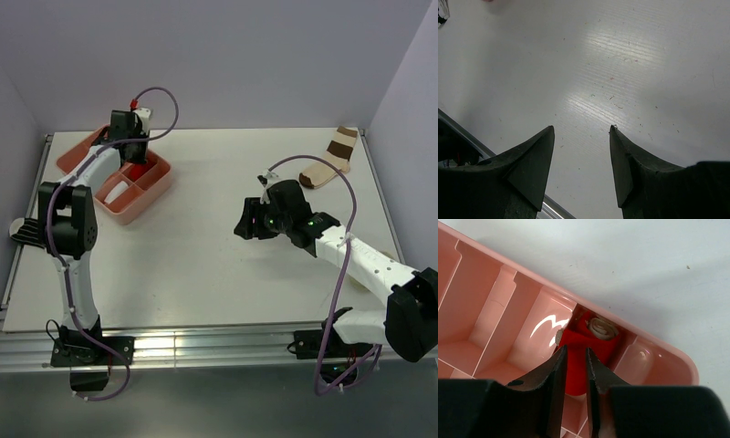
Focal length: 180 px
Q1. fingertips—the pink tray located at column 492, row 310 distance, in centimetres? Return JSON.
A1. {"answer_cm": 15.2}

